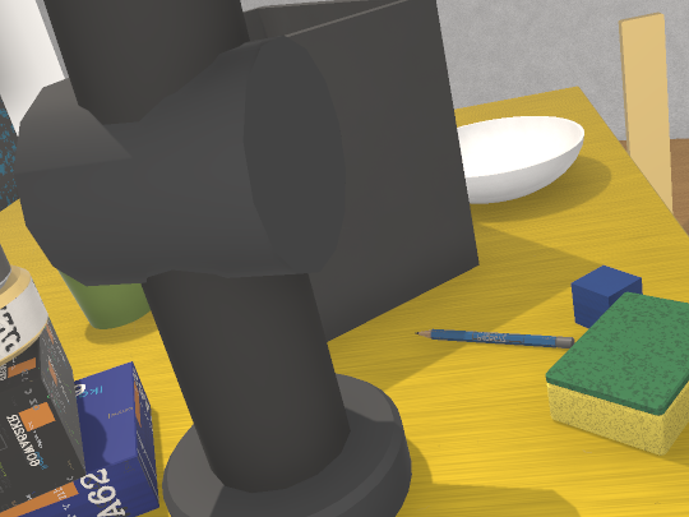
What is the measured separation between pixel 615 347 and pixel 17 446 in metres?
0.326

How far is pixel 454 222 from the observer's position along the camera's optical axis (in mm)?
580

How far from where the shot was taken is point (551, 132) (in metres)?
0.771

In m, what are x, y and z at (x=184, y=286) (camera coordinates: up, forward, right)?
(-0.012, 0.314, -0.069)

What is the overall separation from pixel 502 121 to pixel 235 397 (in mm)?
564

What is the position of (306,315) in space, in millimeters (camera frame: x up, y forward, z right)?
(-27, 346, -18)

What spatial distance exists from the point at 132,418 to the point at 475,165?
49.5cm

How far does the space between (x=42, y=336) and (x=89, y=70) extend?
20.7 cm

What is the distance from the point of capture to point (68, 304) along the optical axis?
0.727 metres

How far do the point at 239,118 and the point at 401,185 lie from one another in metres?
0.290

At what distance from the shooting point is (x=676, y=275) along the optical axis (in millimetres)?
523

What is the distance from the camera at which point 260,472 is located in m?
0.356

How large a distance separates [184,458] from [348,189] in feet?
0.725

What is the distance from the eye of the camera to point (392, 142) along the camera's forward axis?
531 mm

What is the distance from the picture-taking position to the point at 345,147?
0.512 metres

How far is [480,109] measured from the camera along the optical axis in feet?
3.416

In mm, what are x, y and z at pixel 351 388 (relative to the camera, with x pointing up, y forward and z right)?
(-76, 424, 4)

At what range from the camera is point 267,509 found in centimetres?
34.9
